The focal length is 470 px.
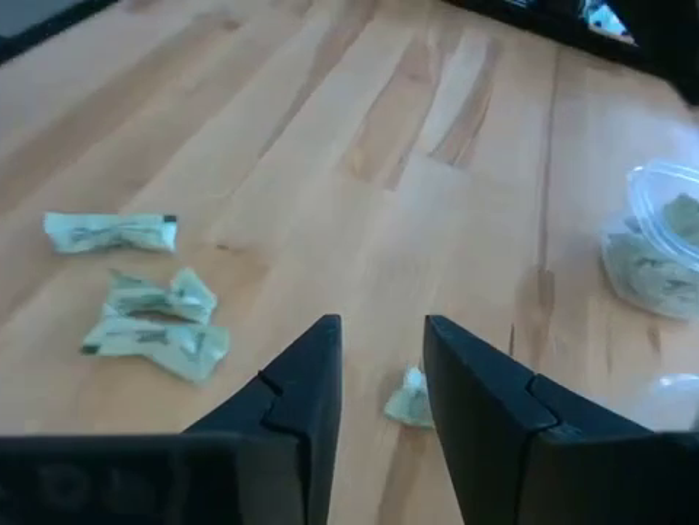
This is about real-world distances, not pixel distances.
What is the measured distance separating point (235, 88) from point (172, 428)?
0.25 m

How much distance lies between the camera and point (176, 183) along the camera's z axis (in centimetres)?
27.5

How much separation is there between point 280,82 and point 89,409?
0.871 ft

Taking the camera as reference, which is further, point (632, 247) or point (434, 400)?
point (632, 247)

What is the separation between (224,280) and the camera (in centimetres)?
24.0

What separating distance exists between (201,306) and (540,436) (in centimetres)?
18.2

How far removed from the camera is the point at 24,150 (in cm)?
26.8

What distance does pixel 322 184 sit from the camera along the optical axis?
0.980 feet

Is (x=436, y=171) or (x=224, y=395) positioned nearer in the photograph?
(x=224, y=395)

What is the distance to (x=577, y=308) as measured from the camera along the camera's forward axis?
10.86 inches

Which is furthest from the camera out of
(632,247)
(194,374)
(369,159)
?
(369,159)

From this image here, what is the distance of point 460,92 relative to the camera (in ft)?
1.33

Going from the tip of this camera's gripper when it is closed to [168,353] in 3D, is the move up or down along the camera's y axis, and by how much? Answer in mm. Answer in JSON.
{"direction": "down", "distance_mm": 21}

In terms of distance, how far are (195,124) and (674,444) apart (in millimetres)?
318

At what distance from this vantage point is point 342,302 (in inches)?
9.71

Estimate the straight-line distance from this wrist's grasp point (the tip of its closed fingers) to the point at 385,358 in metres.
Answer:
0.12

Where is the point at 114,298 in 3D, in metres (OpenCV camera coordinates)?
(-0.105, 0.016, 0.211)

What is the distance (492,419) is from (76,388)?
0.600 ft

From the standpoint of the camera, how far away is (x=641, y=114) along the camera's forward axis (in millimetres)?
445

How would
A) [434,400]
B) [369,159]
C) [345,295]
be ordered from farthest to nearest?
[369,159] → [345,295] → [434,400]

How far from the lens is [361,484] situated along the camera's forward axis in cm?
19.3

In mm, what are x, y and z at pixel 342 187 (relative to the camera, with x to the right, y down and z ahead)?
(-4, -47, 300)

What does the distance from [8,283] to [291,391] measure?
0.21 metres

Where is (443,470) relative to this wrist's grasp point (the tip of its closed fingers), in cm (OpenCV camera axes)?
(3.0, 7.1, 9.4)

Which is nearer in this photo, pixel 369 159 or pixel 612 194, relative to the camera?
pixel 369 159

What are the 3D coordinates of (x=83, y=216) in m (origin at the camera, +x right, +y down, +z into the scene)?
(-0.134, -0.023, 0.238)

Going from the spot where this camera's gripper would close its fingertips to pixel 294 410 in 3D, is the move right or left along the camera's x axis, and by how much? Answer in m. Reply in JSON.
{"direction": "left", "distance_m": 0.017}
